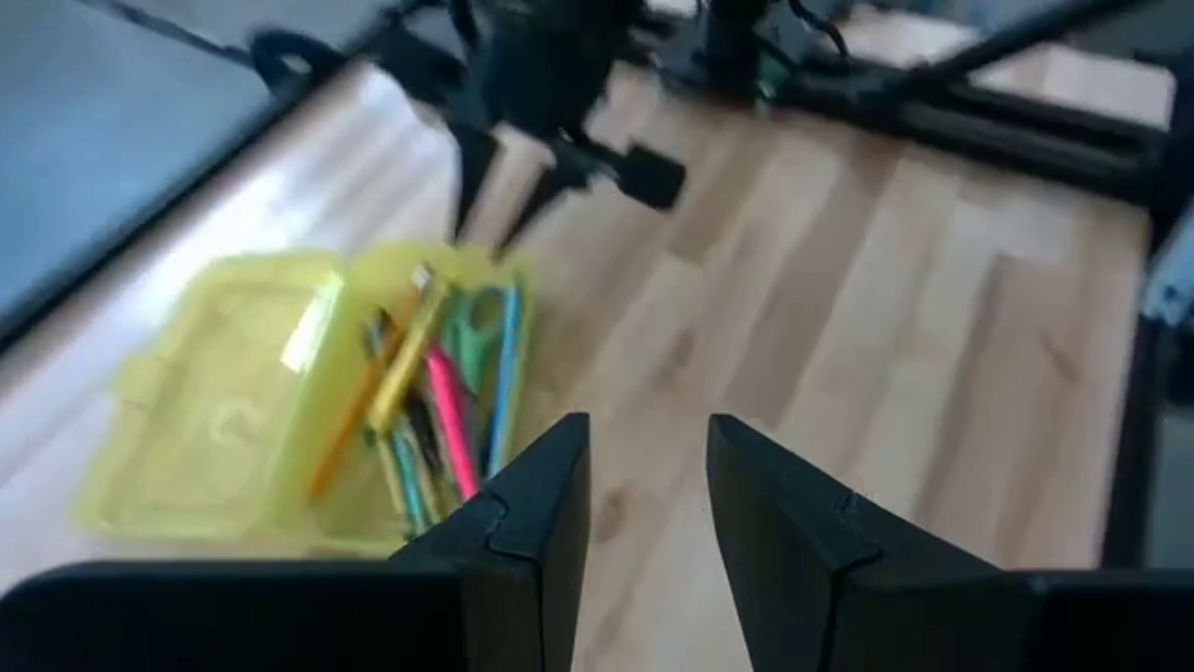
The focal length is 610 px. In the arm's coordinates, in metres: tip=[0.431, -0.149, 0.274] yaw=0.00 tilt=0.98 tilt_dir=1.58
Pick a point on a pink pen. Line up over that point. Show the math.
Pink pen: pixel (444, 385)
Spot straight below the gripper: (634, 665)
Error right in the picture ≈ -0.121 m
Error up in the picture ≈ 0.164 m
Picture right, in the arm's axes = (cos(yaw), sin(yaw)) = (cos(0.00), sin(0.00)) = (1.000, 0.000)
Picture up, in the arm's axes = (-sin(yaw), cos(yaw)) = (0.000, 1.000)
Move = error right × picture right + error up × picture up = -0.121 × (1.000, 0.000) + 0.164 × (0.000, 1.000) = (-0.121, 0.164) m
Goal = tip + move = (0.431, -0.149) + (-0.121, 0.164) = (0.310, 0.015) m
Distance to move = √((-0.121)² + 0.164²) = 0.204 m
Already lined up (within 0.02 m)? 0.204 ≥ 0.02, so no
